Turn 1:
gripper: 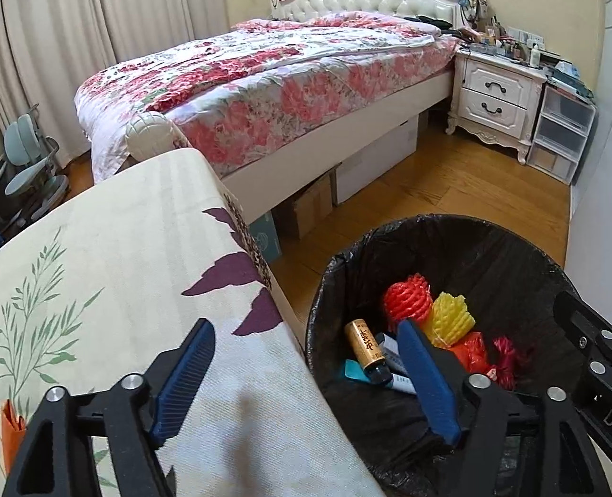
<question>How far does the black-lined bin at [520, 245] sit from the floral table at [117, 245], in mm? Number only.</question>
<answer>388</answer>
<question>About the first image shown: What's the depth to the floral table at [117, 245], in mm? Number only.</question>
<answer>207</answer>
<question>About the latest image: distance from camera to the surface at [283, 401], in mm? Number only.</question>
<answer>124</answer>
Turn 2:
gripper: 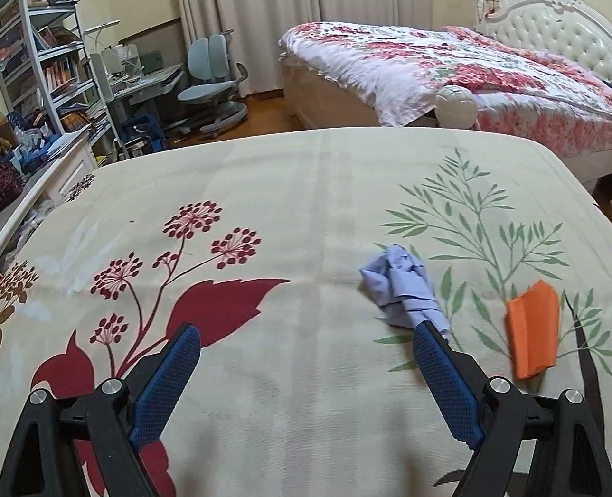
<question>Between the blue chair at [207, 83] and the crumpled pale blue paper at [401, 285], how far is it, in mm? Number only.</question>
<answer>2590</answer>
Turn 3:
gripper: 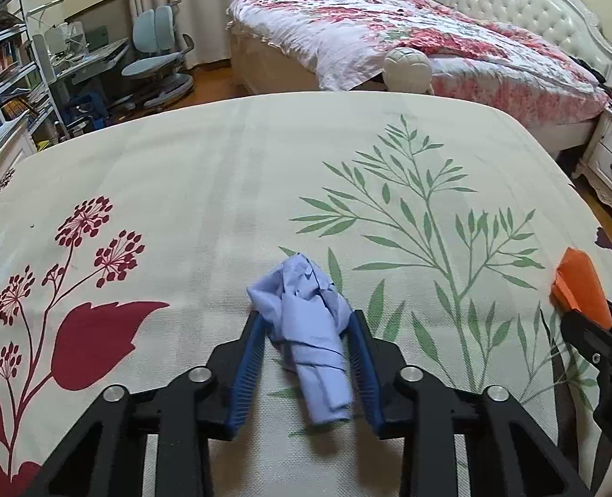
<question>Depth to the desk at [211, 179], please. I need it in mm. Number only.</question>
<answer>197</answer>
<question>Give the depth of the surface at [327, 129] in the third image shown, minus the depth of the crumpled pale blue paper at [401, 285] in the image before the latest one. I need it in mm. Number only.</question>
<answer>79</answer>
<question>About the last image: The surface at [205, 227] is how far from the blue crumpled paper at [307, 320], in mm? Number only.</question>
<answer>93</answer>
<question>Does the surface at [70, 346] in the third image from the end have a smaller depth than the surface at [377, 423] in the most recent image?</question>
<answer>No</answer>
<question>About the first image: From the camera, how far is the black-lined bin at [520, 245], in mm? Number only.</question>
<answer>252</answer>
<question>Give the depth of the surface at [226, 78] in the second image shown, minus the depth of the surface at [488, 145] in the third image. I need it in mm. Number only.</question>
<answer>1852</answer>
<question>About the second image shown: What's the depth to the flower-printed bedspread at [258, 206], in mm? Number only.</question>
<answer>256</answer>
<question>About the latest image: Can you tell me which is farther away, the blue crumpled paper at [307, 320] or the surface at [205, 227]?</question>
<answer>surface at [205, 227]</answer>
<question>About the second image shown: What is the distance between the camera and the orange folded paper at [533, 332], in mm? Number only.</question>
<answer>124</answer>
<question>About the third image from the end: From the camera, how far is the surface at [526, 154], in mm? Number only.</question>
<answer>1281</answer>
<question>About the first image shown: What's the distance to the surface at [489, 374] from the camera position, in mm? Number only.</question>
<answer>235</answer>
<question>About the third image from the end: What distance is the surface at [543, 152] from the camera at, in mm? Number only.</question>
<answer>1208</answer>
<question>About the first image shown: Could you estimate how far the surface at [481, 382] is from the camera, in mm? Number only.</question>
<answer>68</answer>
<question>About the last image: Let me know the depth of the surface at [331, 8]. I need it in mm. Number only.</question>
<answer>846</answer>
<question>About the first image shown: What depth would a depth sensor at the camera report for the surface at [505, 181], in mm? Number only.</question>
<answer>1238</answer>
